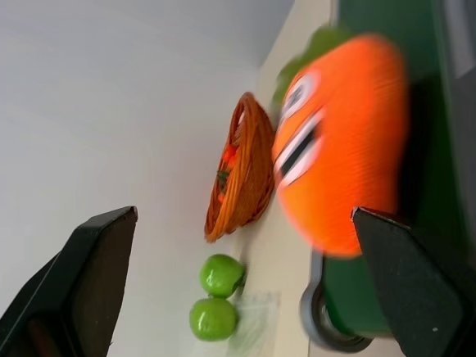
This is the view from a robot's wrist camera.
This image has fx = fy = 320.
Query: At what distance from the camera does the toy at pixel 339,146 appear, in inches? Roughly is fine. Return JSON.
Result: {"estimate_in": 5}
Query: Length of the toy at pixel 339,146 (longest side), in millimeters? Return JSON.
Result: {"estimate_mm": 93}
